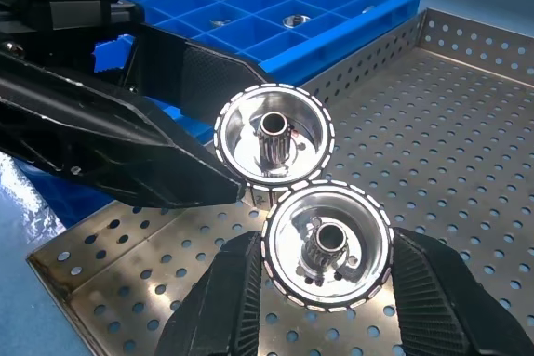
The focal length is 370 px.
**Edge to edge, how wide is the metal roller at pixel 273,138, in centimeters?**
Best guess: 3.4 centimeters.

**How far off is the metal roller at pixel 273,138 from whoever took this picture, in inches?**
The depth is 4.0 inches.

